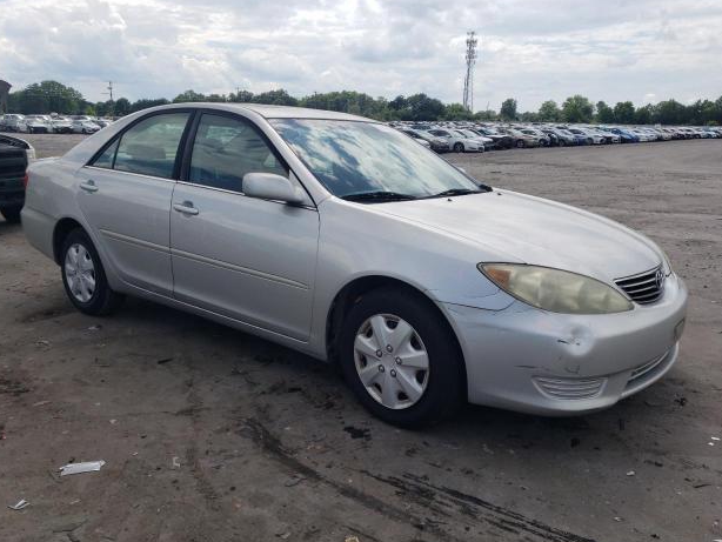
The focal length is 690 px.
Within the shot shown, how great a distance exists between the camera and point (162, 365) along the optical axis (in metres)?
4.49

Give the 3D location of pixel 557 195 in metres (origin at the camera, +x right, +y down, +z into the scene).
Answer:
(4.27, -1.63, 15.00)

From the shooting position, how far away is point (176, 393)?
4043 mm

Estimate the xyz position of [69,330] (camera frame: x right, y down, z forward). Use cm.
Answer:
(-215, 44, 512)

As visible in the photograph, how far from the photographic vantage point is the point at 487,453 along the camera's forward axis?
3.38 metres

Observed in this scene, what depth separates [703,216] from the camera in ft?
37.5

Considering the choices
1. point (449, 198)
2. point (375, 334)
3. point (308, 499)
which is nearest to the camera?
point (308, 499)

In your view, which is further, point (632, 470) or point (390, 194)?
point (390, 194)

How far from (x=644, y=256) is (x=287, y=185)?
2001 millimetres

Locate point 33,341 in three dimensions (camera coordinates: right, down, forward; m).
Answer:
(-2.31, 0.50, 4.89)

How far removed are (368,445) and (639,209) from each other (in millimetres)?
10433

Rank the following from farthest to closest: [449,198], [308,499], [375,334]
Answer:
[449,198], [375,334], [308,499]

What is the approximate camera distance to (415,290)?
3.42 meters

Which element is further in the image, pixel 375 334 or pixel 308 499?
pixel 375 334

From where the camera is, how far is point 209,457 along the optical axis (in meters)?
3.28

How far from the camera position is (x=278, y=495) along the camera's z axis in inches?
117

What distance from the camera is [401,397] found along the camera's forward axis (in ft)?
11.6

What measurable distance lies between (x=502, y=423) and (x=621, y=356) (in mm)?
794

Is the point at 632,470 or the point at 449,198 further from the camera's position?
the point at 449,198

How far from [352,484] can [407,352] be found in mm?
708

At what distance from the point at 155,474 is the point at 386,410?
3.83 feet

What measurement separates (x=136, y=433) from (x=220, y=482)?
71cm

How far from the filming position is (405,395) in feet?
11.5
